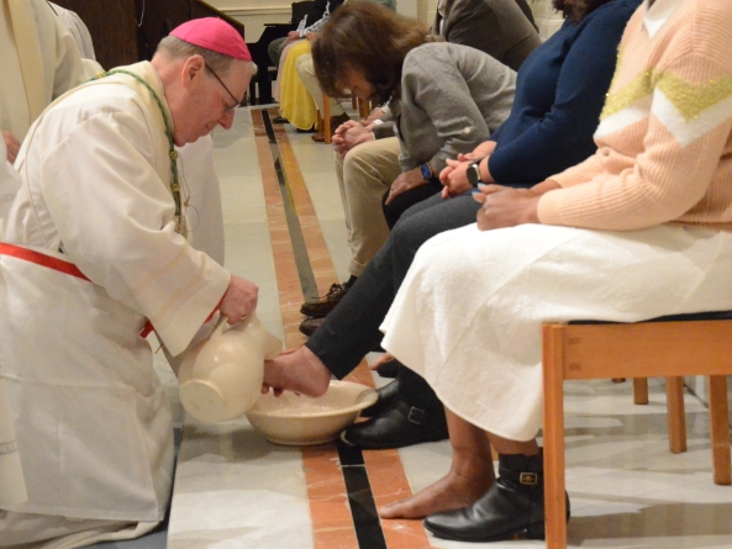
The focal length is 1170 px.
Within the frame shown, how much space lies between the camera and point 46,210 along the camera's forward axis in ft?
9.32

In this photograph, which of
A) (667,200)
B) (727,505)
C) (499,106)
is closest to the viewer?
(667,200)

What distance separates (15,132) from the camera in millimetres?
3674

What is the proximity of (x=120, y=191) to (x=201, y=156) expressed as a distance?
3.75 feet

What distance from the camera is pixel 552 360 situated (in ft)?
7.60

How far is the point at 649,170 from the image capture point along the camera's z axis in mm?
2265

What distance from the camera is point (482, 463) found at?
8.63 ft

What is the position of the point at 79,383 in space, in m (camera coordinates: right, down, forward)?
(-0.71, 0.27, 2.88)

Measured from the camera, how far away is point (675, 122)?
2.22 metres

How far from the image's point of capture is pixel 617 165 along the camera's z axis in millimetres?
2423

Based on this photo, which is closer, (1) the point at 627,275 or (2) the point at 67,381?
(1) the point at 627,275

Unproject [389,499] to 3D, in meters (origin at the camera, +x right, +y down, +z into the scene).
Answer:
(0.06, 0.54, 2.82)

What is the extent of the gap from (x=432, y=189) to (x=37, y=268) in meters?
1.32

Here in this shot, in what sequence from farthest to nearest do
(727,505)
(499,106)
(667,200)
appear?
1. (499,106)
2. (727,505)
3. (667,200)

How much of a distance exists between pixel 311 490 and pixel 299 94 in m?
6.66

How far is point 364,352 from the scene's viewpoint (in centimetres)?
314

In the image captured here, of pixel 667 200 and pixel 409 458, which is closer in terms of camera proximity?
pixel 667 200

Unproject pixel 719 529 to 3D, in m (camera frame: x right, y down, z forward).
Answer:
(0.77, 0.55, 2.56)

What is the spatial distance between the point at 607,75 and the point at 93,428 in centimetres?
150

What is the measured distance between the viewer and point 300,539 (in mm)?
2651

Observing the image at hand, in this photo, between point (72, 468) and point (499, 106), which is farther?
point (499, 106)

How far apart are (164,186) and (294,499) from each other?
83cm

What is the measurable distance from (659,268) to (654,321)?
0.36 ft
